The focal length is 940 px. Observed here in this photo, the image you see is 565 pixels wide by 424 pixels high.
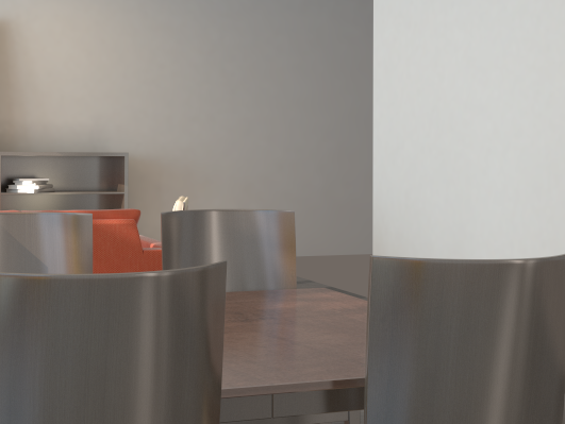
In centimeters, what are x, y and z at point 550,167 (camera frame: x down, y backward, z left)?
(-25, -535, -148)

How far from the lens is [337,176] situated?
11.0m

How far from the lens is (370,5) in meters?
11.0

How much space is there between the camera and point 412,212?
6.68 metres

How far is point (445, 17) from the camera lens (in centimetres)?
623

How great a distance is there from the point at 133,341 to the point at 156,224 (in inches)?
341

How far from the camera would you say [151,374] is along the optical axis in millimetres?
1561

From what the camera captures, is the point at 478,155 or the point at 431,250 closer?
the point at 478,155

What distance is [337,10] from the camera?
10.8 meters

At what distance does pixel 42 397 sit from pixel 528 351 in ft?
3.00

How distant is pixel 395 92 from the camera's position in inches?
269

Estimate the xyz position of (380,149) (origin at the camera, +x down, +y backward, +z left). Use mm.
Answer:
(-468, -7057, -722)

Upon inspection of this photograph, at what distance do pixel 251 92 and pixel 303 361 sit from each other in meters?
8.56

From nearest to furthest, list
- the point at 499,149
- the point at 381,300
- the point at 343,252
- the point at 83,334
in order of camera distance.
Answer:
the point at 83,334, the point at 381,300, the point at 499,149, the point at 343,252

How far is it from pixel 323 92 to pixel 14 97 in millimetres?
3515

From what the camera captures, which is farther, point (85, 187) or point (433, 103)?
point (85, 187)

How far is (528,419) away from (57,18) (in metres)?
8.50

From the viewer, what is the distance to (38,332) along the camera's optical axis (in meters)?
1.49

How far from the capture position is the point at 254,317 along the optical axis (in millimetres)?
2618

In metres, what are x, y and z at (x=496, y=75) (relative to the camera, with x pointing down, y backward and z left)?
(-0.82, -5.76, -1.29)

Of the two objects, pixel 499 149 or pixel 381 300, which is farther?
pixel 499 149

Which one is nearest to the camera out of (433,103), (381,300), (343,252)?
(381,300)

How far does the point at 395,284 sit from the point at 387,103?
17.2ft
